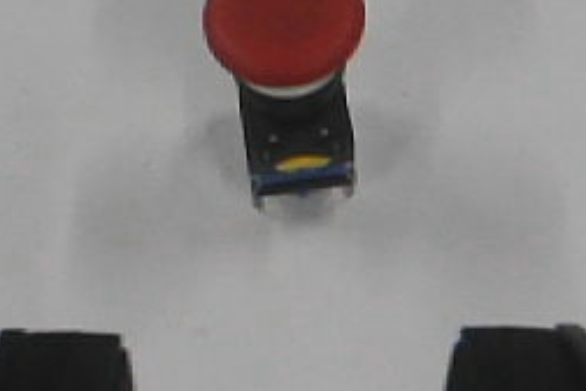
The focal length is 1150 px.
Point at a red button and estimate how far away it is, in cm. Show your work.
Location: (282, 15)
Edge pixels: (203, 17), (363, 17)
Span in the image = 363 - 203 = 160 px
Physical span ≈ 3.8 cm
Depth = focal length · physical span / span in the image = 1150 · 3.8 / 160 = 27.3 cm
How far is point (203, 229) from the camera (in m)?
0.328
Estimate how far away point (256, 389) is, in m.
0.308
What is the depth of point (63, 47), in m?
0.356
